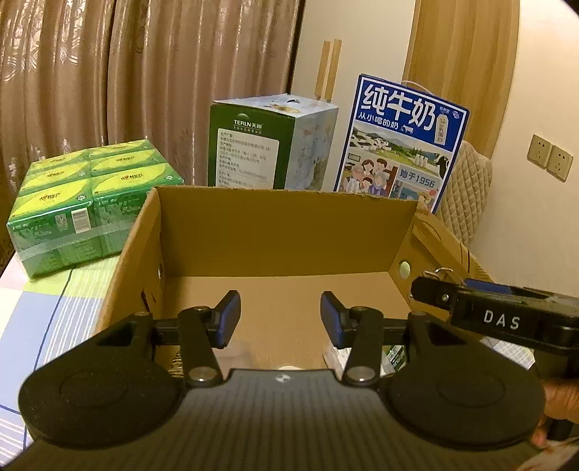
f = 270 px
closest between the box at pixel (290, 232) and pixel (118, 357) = pixel (118, 357)
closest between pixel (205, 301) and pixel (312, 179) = pixel (205, 301)
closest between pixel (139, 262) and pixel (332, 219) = pixel (139, 262)
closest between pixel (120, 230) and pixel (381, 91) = pixel (120, 230)
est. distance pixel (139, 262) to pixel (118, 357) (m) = 0.148
